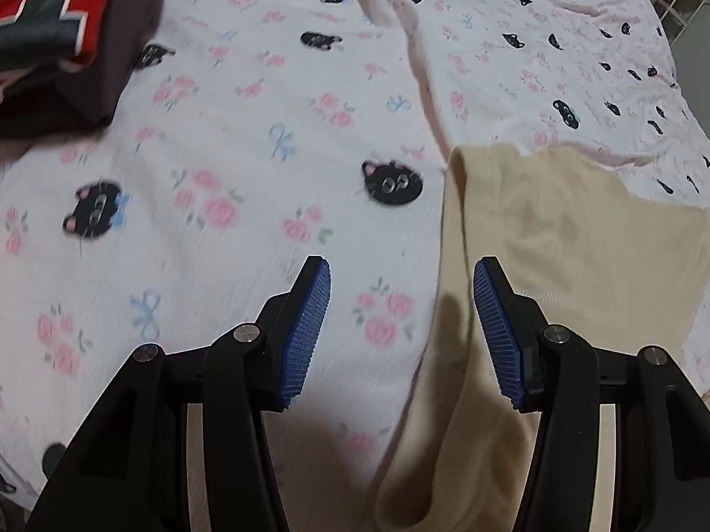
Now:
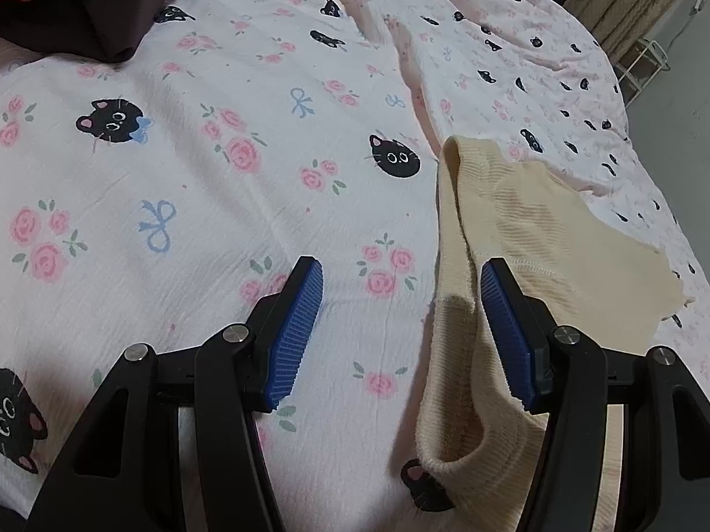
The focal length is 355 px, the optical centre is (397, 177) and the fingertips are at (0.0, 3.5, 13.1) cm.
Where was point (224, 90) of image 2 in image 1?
[198, 148]
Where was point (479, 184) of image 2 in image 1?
[489, 201]
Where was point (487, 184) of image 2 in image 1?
[499, 200]
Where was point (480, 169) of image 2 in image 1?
[490, 184]
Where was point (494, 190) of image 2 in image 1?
[507, 205]
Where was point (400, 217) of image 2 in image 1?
[395, 258]
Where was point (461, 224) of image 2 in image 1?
[466, 255]
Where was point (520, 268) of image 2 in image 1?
[533, 285]
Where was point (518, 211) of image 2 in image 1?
[535, 226]
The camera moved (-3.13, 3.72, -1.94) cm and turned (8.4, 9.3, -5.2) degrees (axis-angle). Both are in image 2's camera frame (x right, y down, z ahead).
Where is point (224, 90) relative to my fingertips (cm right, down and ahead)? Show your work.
Same point in image 1: (198, 148)
Lens distortion: significant, but it mostly cancels in the depth
Without the rotation = (198, 148) rotated by (-8.4, -9.3, 5.2) degrees = (117, 177)
Shift in x = 117 − 224 = -107 px
Pixels from centre = 117 − 397 = -280 px
Depth = (focal length × move right − pixels from centre × move ahead) ÷ shift = (355 × (-3.13) − (-280) × (-1.94)) ÷ (-107) = (-1111.15 − 543.2) ÷ (-107) = -1654.35 ÷ (-107) = 15.5 cm
Right of the camera ≈ -8.5 cm
Down from the camera ≈ -4.2 cm
From the fingertips = (right, down, depth) − fingertips = (-8.5, -4.2, 15.5) − (0.0, 3.5, 13.1) = (-8.5, -7.7, 2.4) cm
Would the fingertips close on that exact spot? no
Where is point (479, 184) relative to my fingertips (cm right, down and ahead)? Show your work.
Same point in image 1: (489, 201)
Lens distortion: small
Without the rotation = (489, 201) rotated by (-8.4, -9.3, 5.2) degrees = (426, 258)
Shift in y = 258 − 184 = 74 px
Pixels from centre = 258 − 177 = 81 px
Depth = (focal length × move down − pixels from centre × move ahead) ÷ shift = (355 × 3.72 − 81 × (-1.94)) ÷ 74 = (1320.6 − (-157.14)) ÷ 74 = 1477.74 ÷ 74 = 20.0 cm
Right of the camera = (x − centre x) × depth ÷ focal length = (479 − 397) × 20.0 ÷ 355 = 4.6 cm
Down from the camera = (y − centre y) × depth ÷ focal length = (184 − 177) × 20.0 ÷ 355 = 0.4 cm
From the fingertips = (right, down, depth) − fingertips = (4.6, 0.4, 20.0) − (0.0, 3.5, 13.1) = (4.6, -3.1, 6.9) cm
Would the fingertips close on that exact spot? no
